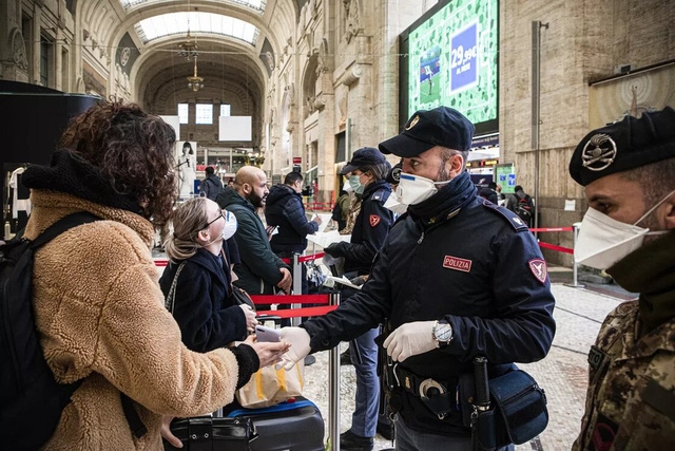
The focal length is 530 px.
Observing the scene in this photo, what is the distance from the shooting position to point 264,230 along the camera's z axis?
176 inches

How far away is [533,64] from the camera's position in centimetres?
1043

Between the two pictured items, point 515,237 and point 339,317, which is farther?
point 339,317

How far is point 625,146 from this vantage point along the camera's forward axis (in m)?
1.10

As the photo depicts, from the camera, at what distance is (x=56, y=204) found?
4.23ft

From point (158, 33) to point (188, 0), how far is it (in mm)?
9212

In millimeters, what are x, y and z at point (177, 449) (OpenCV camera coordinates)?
(-655, 917, 2162)

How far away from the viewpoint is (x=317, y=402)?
4.11 meters

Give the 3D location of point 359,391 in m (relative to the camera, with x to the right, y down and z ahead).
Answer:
(0.14, 1.08, 3.43)

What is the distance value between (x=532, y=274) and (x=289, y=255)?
3.98 m

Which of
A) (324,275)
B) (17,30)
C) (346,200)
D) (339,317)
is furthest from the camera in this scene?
(17,30)

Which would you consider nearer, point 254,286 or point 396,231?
point 396,231

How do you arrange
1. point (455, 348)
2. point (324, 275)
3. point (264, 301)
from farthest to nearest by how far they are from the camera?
point (324, 275) → point (264, 301) → point (455, 348)

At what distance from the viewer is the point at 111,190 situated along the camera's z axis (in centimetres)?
130

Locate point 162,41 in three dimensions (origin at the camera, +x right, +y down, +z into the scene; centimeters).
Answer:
(-1521, -1599, 4597)

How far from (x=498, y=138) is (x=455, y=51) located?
2.91 meters

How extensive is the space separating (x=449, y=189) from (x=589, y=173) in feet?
2.51

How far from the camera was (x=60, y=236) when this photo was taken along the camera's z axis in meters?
1.25

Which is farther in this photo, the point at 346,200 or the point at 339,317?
the point at 346,200

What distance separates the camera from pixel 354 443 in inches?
132

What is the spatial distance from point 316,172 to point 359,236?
881 inches

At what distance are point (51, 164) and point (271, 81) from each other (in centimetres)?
4506

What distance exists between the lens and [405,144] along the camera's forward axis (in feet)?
6.68
